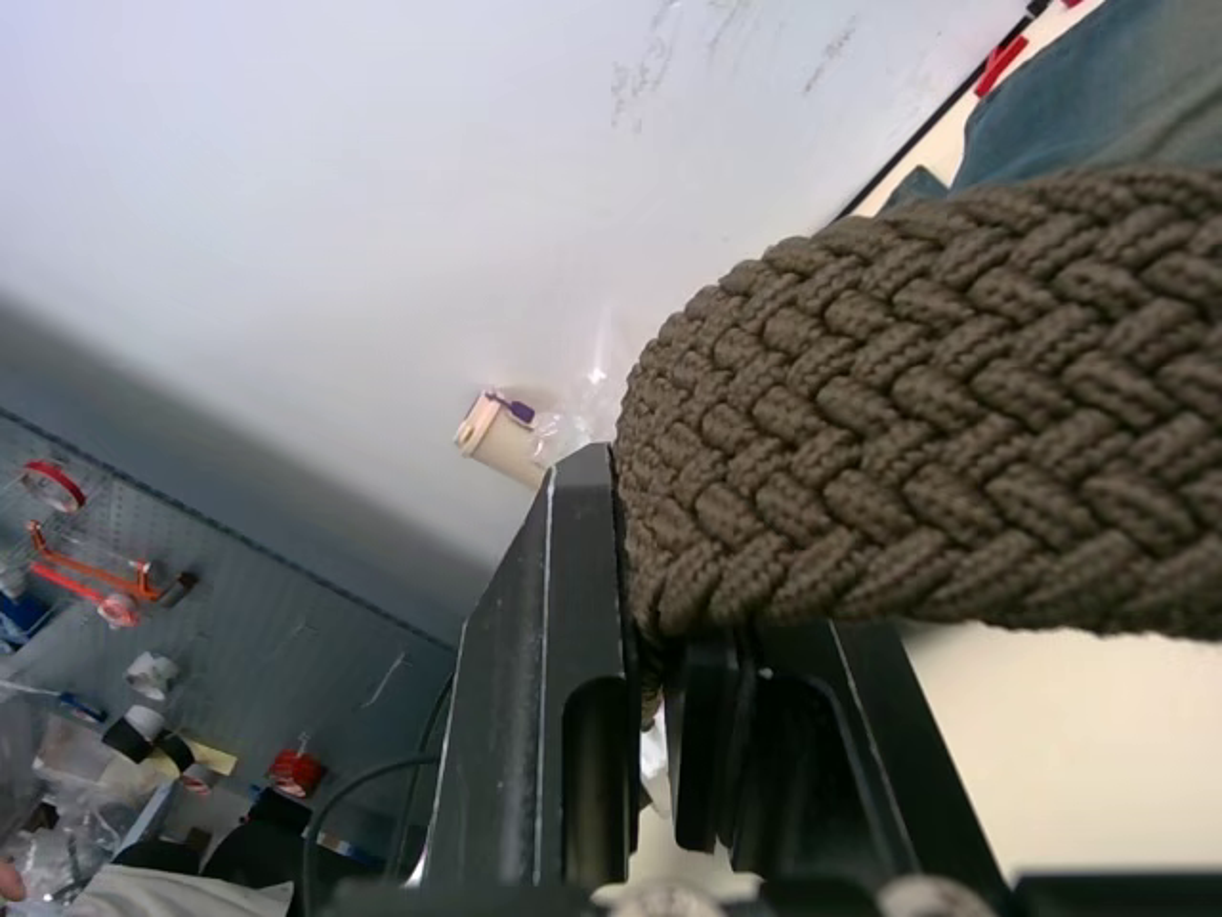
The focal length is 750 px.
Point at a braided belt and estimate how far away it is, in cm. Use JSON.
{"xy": [915, 478], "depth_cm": 5.9}
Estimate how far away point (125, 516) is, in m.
1.008
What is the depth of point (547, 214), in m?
0.724
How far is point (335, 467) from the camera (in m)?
1.008
